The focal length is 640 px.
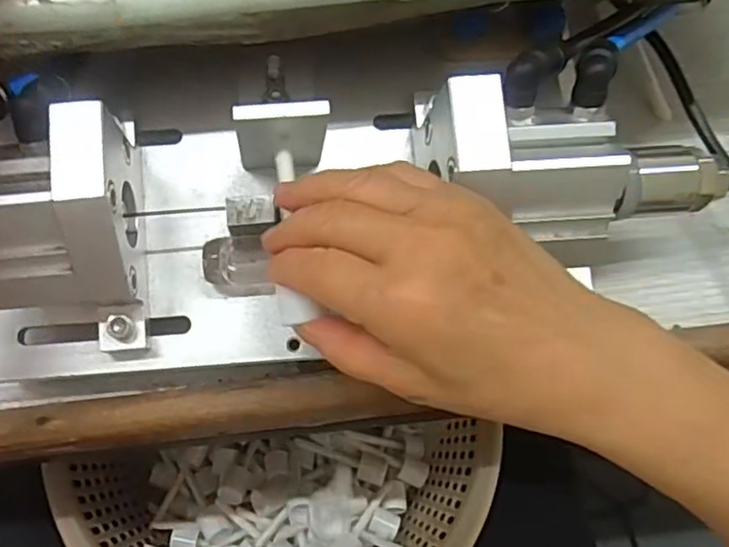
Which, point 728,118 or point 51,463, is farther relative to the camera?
point 51,463

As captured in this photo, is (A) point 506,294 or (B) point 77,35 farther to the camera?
(B) point 77,35

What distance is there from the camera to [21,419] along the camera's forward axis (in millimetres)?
281

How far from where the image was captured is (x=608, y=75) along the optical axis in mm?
254

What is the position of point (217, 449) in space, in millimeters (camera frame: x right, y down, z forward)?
(-123, 146, 525)

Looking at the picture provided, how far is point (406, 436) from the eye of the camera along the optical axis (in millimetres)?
543

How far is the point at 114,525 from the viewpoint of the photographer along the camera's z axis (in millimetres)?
453

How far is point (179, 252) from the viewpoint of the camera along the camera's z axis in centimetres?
29.2

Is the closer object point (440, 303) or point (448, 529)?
point (440, 303)

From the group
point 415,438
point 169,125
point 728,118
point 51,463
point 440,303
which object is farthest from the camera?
point 415,438

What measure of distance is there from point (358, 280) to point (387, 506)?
0.358 meters

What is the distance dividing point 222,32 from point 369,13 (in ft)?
0.192

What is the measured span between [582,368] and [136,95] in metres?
0.219

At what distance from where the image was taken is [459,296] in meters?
0.197

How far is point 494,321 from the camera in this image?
20.1cm

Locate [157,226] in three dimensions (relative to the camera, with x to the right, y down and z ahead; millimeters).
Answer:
(-97, -22, 289)

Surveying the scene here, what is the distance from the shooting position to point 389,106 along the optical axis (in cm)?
31.1

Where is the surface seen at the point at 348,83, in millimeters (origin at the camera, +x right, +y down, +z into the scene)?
(-9, -92, 308)

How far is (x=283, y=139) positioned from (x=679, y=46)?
257 mm

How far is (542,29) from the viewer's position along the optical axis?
0.307m

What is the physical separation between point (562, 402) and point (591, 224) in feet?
0.294

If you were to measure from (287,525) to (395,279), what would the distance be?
1.129 ft

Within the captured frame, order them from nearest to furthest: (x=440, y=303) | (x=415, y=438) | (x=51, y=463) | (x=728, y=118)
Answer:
(x=440, y=303) → (x=728, y=118) → (x=51, y=463) → (x=415, y=438)
